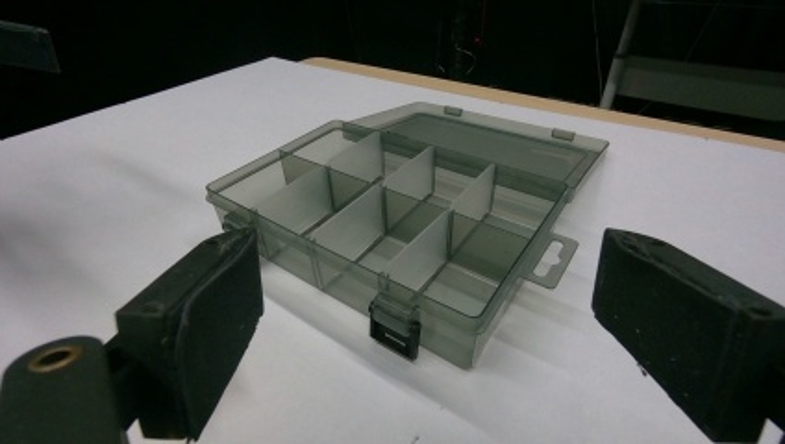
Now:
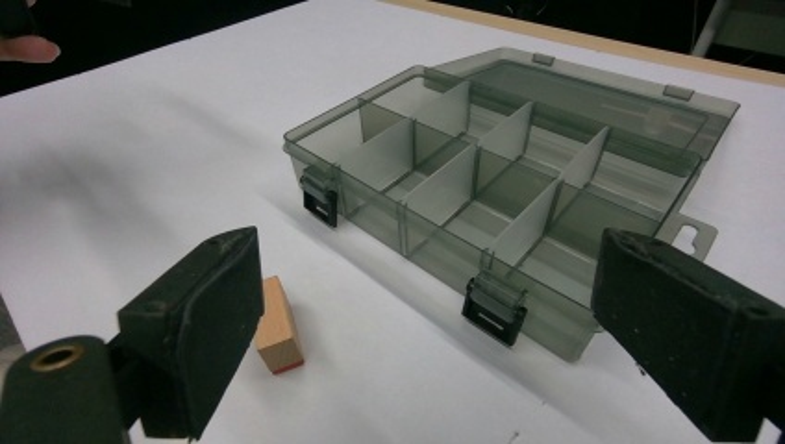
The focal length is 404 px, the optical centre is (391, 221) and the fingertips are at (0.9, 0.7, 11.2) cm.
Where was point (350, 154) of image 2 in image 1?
[267, 200]
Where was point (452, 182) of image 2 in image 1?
[361, 218]
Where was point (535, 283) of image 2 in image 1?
[429, 301]
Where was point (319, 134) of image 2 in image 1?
[242, 184]
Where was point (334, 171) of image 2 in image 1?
[251, 215]
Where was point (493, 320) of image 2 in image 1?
[396, 338]
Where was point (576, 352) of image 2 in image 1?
[469, 359]
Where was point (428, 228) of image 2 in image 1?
[340, 262]
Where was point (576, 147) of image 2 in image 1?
[475, 183]
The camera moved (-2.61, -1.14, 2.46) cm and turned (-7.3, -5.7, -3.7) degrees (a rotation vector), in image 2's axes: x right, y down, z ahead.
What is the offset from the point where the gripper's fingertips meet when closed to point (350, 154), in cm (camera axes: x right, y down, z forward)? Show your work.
Same point in image 1: (267, 200)
Lens distortion: small
Without the rotation = (267, 200) rotated by (7.3, 5.7, 3.7) degrees = (311, 142)
Shift in x = 311 - 350 = -39 px
Pixels from centre = 311 - 391 = -80 px
Depth = (focal length * move right - pixels from centre * move ahead) / shift = (404 * (-2.61) - (-80) * 2.46) / (-39) = (-1054.44 - (-196.8)) / (-39) = -857.64 / (-39) = 22.0 cm
Right of the camera = (x - centre x) * depth / focal length = (350 - 391) * 22.0 / 404 = -2.2 cm
Down from the camera = (y - centre y) * depth / focal length = (154 - 221) * 22.0 / 404 = -3.6 cm
Offset = (right, down, depth) - fingertips = (-2.2, -3.6, 22.0) - (0.9, 0.7, 11.2) = (-3.1, -4.3, 10.8) cm
Between the fingers? no
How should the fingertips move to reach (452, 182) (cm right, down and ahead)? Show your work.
Same point in image 1: (361, 218)
Lens distortion: small
Without the rotation = (361, 218) rotated by (7.3, 5.7, 3.7) degrees = (403, 166)
Shift in x = 403 - 452 = -49 px
Pixels from centre = 403 - 391 = 12 px
Depth = (focal length * move right - pixels from centre * move ahead) / shift = (404 * (-2.61) - 12 * 2.46) / (-49) = (-1054.44 - 29.52) / (-49) = -1083.96 / (-49) = 22.1 cm
Right of the camera = (x - centre x) * depth / focal length = (452 - 391) * 22.1 / 404 = 3.3 cm
Down from the camera = (y - centre y) * depth / focal length = (182 - 221) * 22.1 / 404 = -2.1 cm
Offset = (right, down, depth) - fingertips = (3.3, -2.1, 22.1) - (0.9, 0.7, 11.2) = (2.4, -2.8, 10.9) cm
Between the fingers? no
